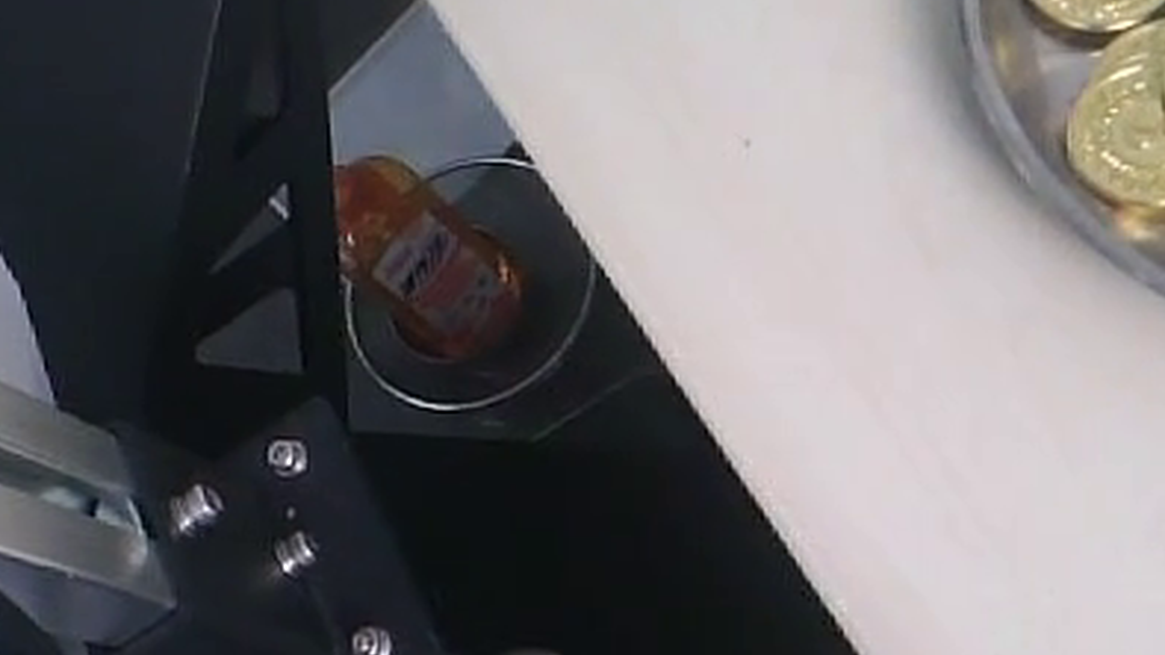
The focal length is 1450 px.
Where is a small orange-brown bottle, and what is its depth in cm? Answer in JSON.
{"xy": [420, 258], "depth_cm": 125.2}
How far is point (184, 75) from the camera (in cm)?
48.2
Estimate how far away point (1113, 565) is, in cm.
30.3
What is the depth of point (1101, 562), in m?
0.30
